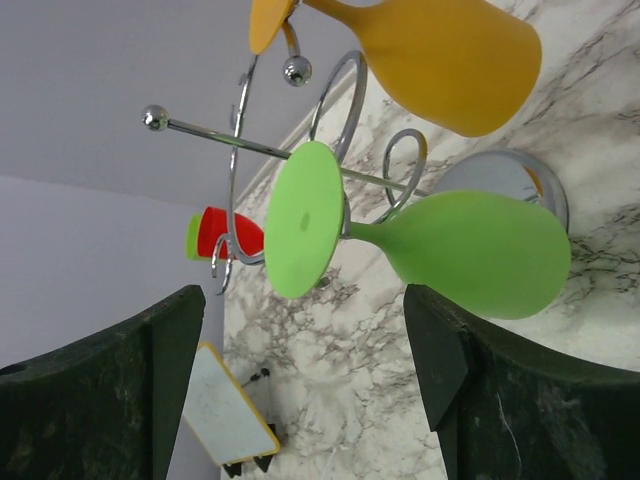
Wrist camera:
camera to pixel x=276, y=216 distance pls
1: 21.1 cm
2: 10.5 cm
1
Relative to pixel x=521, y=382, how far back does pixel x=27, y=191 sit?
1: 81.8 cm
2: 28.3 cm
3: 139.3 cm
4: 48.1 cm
1
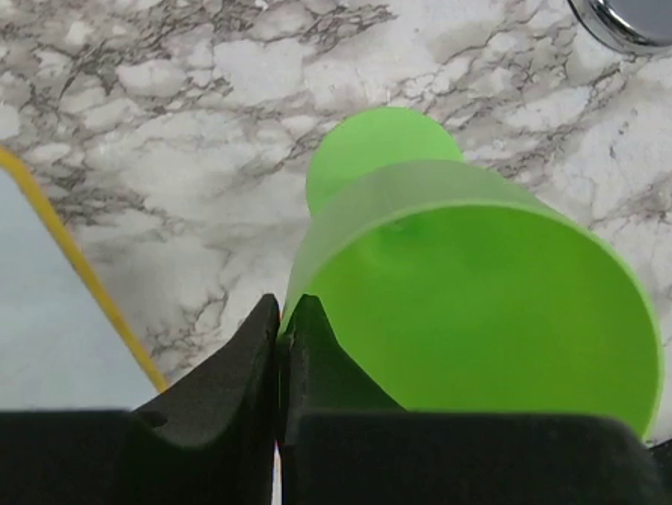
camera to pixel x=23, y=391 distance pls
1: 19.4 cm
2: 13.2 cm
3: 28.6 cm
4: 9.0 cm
3
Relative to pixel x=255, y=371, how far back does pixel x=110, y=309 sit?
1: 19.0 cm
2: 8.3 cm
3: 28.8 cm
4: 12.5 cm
1
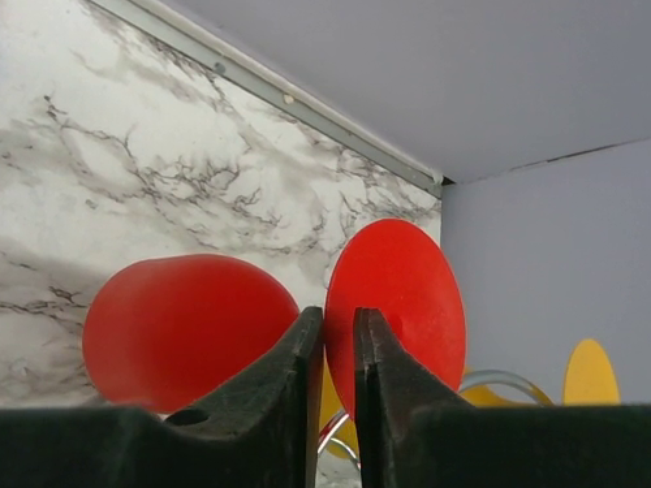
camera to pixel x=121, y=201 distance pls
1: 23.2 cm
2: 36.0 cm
2
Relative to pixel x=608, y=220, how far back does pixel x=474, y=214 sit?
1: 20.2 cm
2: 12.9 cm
2
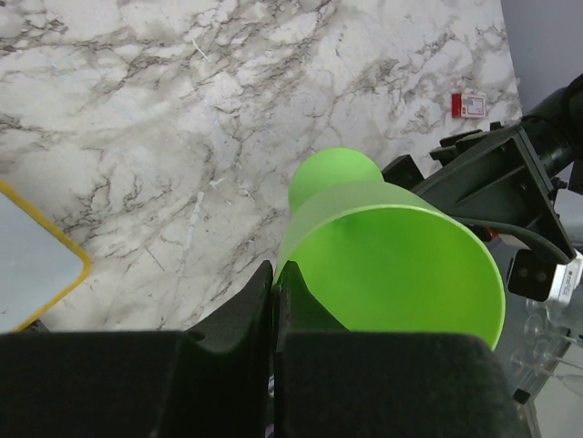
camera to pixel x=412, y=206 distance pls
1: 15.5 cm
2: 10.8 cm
2
